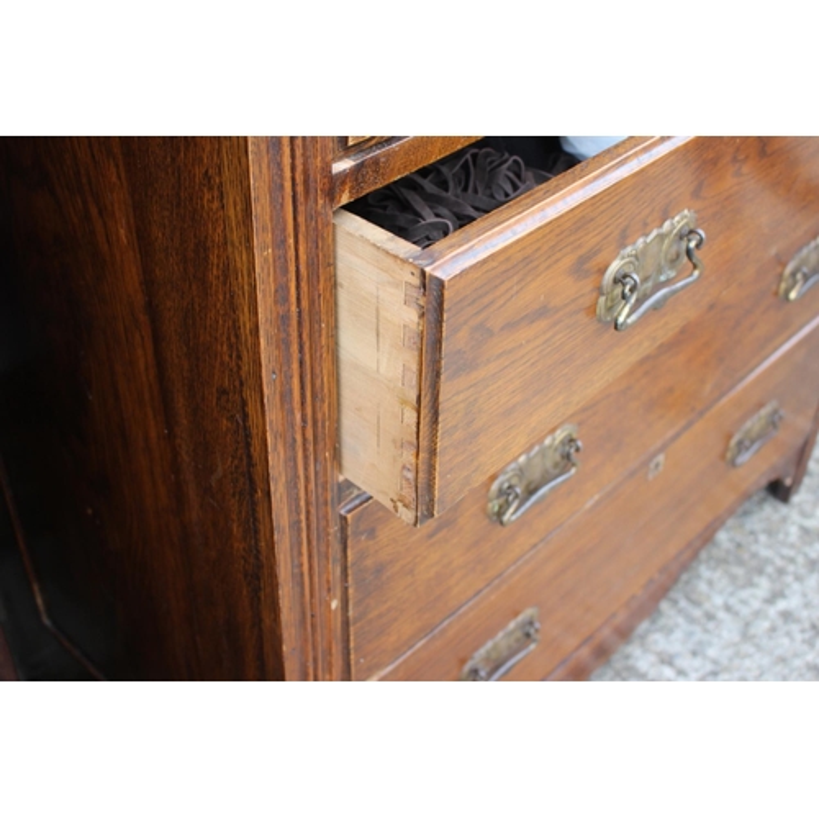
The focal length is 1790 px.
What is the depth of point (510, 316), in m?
1.103
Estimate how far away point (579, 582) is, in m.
1.623
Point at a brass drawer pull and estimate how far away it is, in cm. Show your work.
Position in the image: (651, 271)
Opposite edges: (601, 320), (695, 215)
Span in pixels = √((695 − 601)² + (320 − 215)²) = 141 px
True span ≈ 9.5 cm
Distance = focal length × true span ÷ span in pixels = 1790 × 9.5 ÷ 141 = 120.6 cm
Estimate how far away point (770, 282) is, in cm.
152.2
